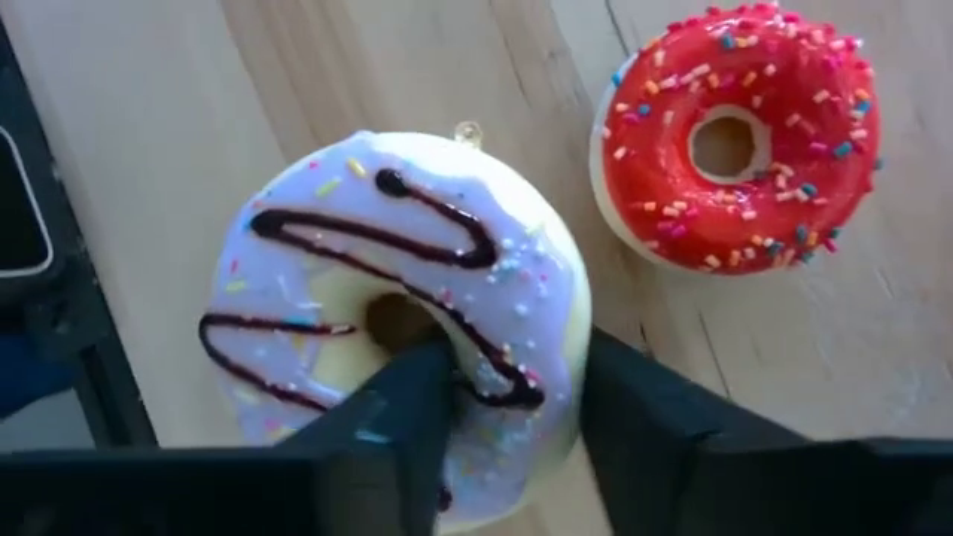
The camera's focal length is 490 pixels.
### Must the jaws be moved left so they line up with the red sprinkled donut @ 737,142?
no

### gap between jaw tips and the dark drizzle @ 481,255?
39 mm

